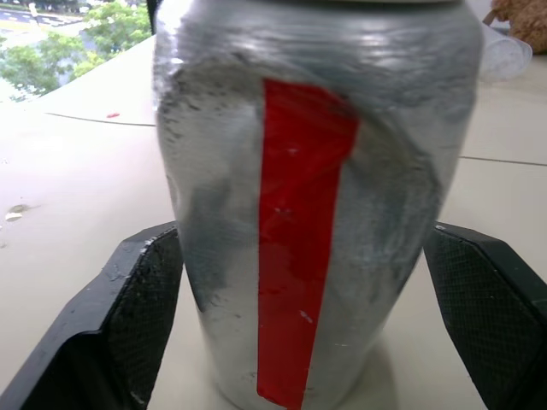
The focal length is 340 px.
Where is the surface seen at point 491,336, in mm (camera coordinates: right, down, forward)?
(44, 26, 66)

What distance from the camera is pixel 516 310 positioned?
0.060 m

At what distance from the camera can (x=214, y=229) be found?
6.1 cm

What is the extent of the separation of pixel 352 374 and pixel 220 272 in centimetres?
4.6

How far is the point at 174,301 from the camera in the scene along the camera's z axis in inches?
3.31

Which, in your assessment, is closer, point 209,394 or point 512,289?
point 512,289

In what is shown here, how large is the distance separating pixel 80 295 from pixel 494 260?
0.081 m

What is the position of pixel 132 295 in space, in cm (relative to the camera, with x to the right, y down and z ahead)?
(-2.7, 1.7, 6.4)

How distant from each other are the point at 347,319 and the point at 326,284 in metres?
0.011

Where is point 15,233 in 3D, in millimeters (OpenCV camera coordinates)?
(-120, 12, 155)

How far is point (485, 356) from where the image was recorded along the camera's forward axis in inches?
2.68

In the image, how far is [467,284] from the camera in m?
0.074

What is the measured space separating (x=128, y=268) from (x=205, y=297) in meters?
0.017

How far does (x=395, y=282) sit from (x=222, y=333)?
0.040m

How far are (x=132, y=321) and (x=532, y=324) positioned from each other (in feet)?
0.233

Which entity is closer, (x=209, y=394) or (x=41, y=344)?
(x=41, y=344)

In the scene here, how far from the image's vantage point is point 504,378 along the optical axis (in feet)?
0.207

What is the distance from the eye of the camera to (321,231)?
5.6cm

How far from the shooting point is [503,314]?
2.49 inches

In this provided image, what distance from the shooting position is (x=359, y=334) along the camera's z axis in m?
0.071

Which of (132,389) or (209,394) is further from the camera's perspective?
(209,394)
